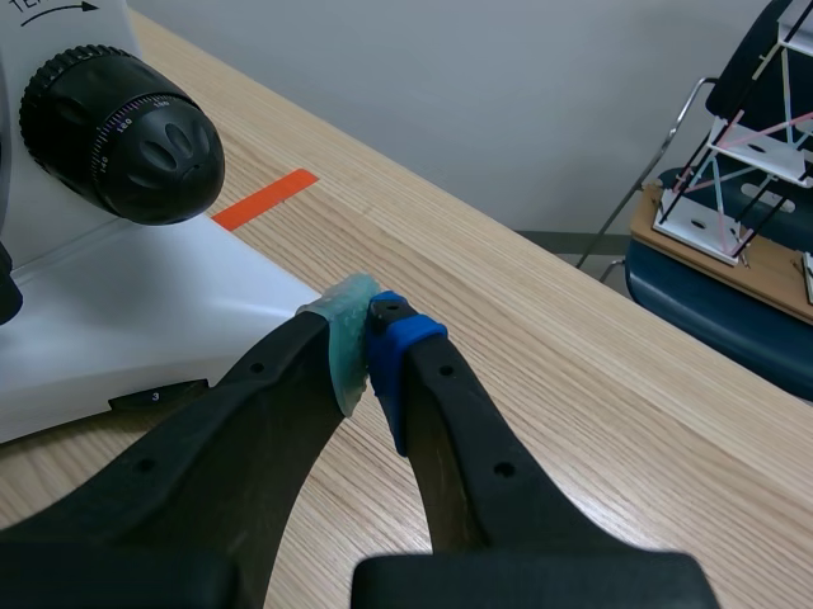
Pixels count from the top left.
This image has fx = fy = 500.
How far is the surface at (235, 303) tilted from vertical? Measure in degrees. around 72°
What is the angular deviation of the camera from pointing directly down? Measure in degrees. around 41°
